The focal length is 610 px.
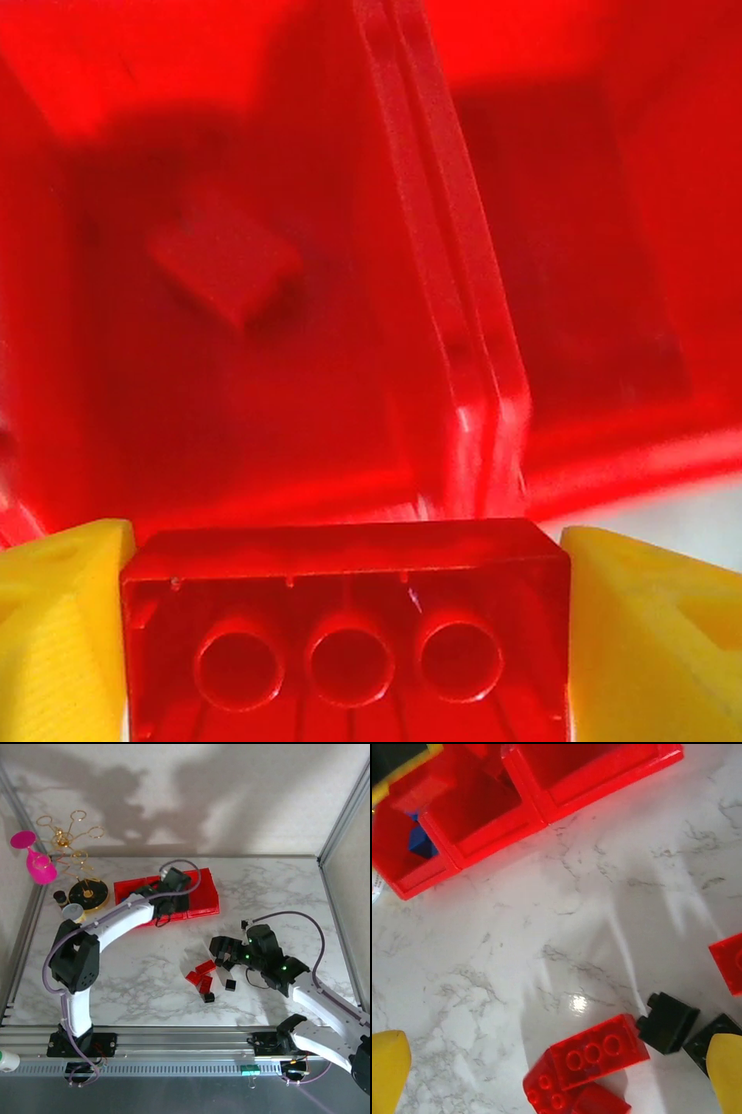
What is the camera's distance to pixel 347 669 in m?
0.084

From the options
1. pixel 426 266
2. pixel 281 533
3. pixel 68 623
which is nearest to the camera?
pixel 68 623

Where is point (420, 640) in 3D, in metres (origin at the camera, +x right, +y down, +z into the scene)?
(0.007, 0.036, 0.082)

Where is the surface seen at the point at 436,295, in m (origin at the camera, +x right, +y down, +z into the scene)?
(0.017, -0.019, 0.157)

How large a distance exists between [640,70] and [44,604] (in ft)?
0.851

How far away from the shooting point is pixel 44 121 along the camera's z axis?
19.3 centimetres

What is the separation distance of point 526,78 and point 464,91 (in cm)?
2.7

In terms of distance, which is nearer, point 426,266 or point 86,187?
point 426,266

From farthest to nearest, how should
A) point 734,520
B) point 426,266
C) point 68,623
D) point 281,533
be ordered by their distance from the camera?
point 734,520 → point 426,266 → point 281,533 → point 68,623

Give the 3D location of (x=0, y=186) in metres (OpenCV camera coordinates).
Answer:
(-0.096, -0.048, 0.152)

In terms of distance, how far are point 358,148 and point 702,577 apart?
6.11 inches

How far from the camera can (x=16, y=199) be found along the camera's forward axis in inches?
6.35

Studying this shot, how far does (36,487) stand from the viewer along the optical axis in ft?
0.452

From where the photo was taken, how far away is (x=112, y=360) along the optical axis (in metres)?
0.211

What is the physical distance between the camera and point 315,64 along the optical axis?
0.196m

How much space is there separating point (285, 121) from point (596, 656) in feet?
0.666

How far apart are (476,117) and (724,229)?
0.337 feet

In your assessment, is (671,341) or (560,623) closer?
(560,623)

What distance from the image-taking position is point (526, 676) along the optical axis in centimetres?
8.5

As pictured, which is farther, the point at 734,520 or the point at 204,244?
the point at 734,520

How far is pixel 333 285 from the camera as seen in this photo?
228 millimetres

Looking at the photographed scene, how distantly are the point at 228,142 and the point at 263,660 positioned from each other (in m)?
0.200

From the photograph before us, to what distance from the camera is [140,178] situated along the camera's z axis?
0.226 m
